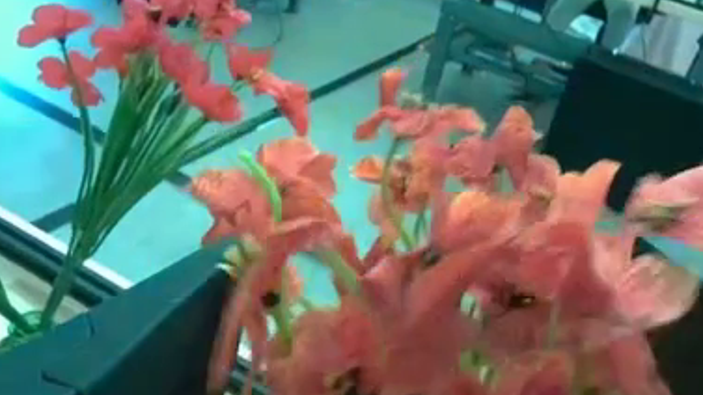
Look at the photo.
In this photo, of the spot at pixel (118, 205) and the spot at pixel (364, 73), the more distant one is the spot at pixel (364, 73).
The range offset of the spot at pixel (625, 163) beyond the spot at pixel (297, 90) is 2.07 m.
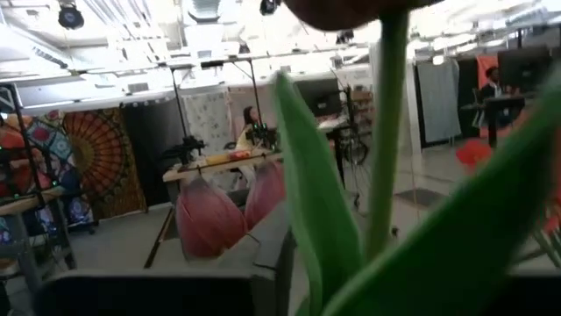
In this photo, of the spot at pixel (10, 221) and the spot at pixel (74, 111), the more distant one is the spot at pixel (74, 111).
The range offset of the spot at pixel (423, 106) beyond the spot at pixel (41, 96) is 1.04 m.
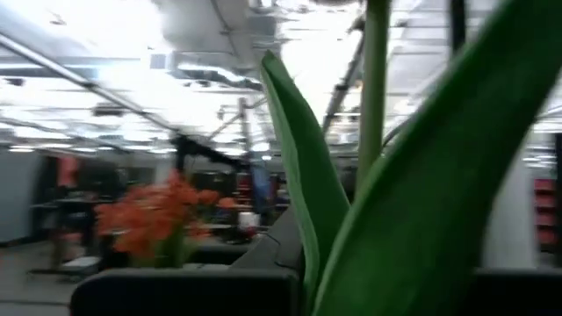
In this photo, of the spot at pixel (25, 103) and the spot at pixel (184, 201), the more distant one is the spot at pixel (25, 103).
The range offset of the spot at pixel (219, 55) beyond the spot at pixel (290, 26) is 0.43 m.
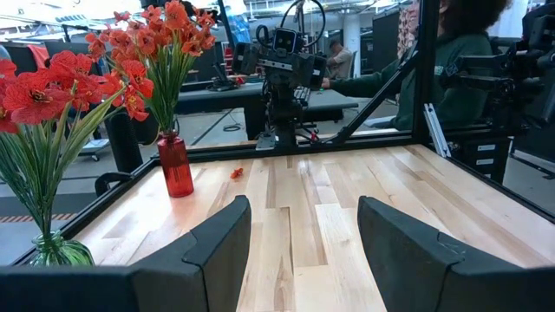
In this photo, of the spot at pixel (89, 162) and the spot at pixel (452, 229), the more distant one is the spot at pixel (89, 162).
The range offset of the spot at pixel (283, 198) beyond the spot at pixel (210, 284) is 0.46 m.
